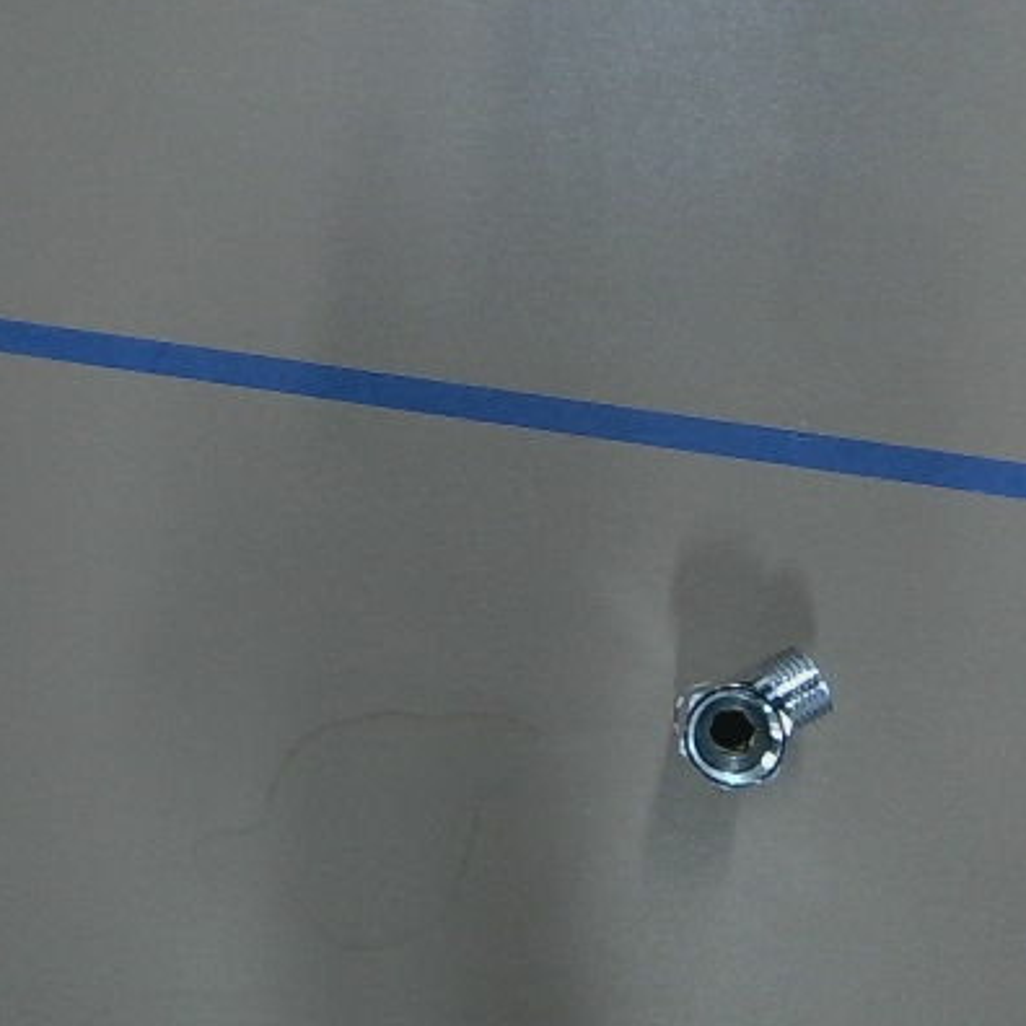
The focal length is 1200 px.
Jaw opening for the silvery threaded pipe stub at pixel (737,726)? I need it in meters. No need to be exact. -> 0.02 m
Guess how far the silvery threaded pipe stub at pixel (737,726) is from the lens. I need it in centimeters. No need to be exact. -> 30 cm
